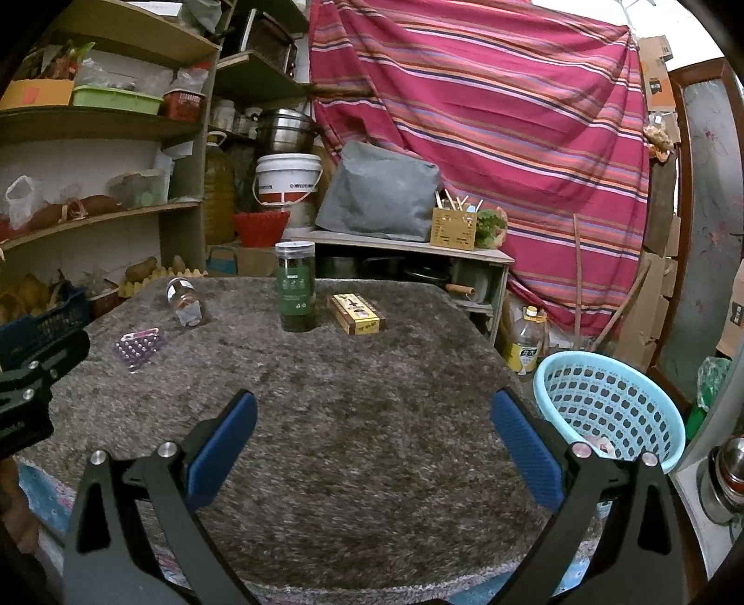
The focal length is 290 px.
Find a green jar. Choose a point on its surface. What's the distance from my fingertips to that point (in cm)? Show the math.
Where the fingertips would meet: at (375, 384), depth ~ 12.9 cm
Green jar: at (295, 274), depth ~ 38.9 cm
Ahead = object depth - fingertip depth = 38.9 - 12.9 = 26.0 cm
Right of the fingertips ~ -10.9 cm
Down from the fingertips ~ -8.0 cm
Straight-line distance = sqrt(ahead**2 + right**2 + down**2) = sqrt(26.0**2 + (-10.9)**2 + (-8.0)**2) = 29.3 cm
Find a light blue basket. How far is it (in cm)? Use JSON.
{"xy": [587, 393], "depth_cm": 35.6}
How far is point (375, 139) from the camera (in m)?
1.123
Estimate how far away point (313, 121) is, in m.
1.079
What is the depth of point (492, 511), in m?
0.152
